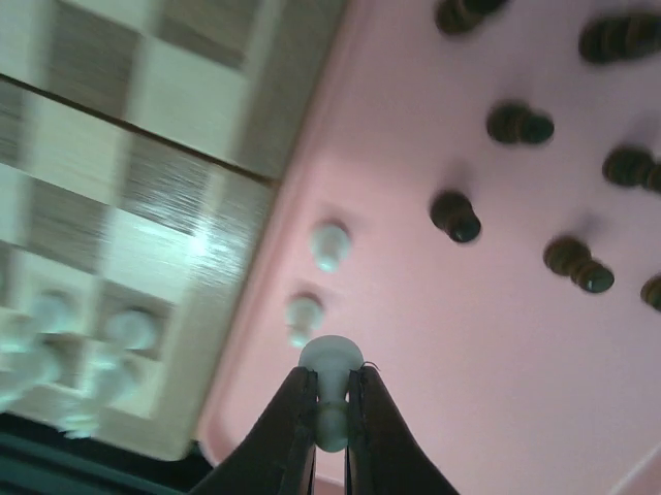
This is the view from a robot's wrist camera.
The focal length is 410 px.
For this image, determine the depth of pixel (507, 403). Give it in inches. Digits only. 7.5
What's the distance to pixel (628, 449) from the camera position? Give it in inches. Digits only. 7.8
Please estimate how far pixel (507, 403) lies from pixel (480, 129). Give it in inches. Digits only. 5.1
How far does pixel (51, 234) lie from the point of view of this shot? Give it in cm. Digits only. 14.6
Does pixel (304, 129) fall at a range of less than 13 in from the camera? yes
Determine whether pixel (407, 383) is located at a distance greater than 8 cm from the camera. yes
